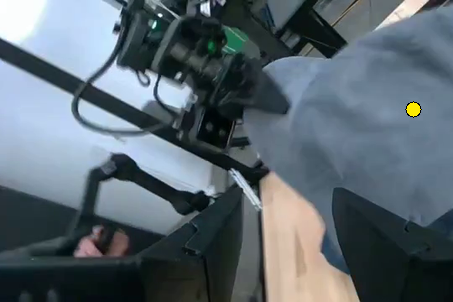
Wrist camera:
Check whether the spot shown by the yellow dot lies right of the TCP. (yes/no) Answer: Yes.
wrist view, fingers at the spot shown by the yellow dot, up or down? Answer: up
